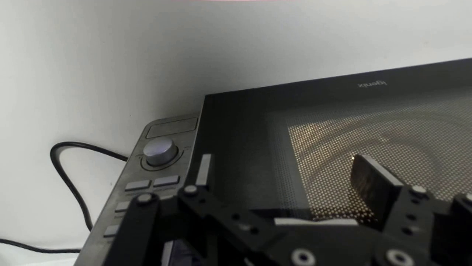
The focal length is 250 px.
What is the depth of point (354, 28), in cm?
26.2
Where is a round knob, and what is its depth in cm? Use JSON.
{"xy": [159, 150], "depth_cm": 24.2}
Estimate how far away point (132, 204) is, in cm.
10.4
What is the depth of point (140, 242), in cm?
8.1
